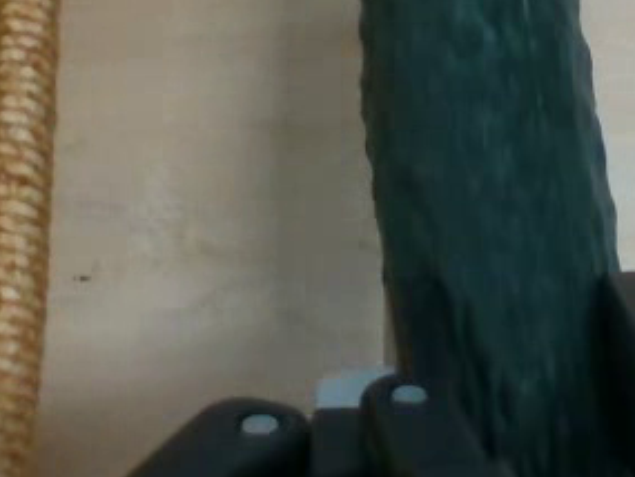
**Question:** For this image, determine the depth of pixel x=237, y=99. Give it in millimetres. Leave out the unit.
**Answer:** 301

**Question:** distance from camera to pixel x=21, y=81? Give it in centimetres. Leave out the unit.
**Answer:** 22.3

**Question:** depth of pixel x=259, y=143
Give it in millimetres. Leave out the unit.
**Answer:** 298

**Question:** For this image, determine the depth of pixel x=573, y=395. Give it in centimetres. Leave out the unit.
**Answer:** 18.0

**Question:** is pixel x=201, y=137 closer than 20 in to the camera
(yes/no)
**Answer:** Yes.

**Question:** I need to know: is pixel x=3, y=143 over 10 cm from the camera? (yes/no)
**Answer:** Yes.

